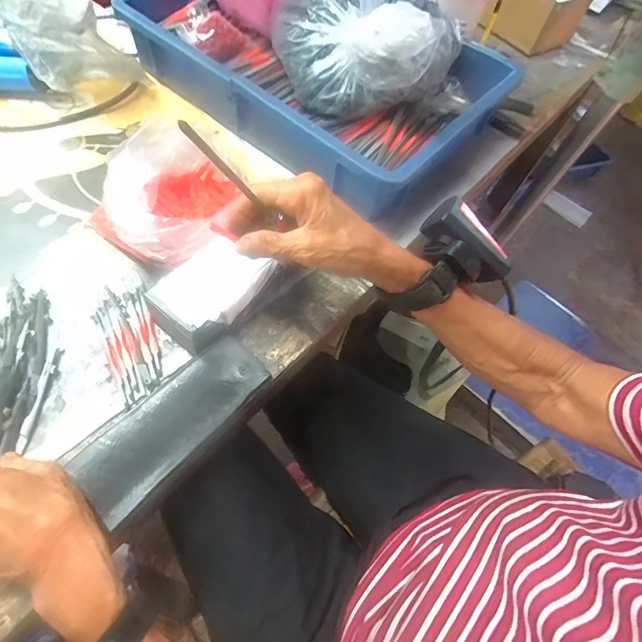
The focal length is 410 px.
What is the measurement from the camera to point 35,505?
0.220 meters

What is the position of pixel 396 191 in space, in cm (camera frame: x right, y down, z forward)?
(7.3, -12.5, 41.5)

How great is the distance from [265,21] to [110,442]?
50.4 centimetres

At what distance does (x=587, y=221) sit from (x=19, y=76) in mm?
1681

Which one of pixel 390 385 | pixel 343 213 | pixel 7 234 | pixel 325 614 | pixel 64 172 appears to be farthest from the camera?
pixel 390 385

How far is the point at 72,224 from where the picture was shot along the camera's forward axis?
41.1 cm

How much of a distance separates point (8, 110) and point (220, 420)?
470 millimetres

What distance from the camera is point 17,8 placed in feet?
1.400

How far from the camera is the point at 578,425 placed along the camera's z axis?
33.7 centimetres

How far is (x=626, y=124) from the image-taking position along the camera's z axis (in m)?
1.802

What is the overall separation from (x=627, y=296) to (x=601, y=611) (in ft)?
4.622

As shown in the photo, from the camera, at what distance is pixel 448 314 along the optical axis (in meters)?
0.335

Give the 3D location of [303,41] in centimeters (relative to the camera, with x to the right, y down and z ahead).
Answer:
(-2.0, -28.4, 43.2)

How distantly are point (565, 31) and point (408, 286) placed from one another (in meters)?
0.681

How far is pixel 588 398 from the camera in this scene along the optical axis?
324 mm

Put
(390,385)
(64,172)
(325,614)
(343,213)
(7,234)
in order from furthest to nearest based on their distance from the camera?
(390,385) → (64,172) → (7,234) → (325,614) → (343,213)

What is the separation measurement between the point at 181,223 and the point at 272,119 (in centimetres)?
17.8

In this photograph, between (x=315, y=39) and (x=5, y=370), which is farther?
(x=315, y=39)

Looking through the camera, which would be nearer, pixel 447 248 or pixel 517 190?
pixel 447 248

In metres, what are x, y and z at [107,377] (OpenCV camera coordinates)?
(-0.181, 0.048, 0.332)

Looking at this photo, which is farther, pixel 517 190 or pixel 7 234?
pixel 517 190

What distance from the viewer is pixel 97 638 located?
0.204m

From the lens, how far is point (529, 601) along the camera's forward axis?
24.3 cm
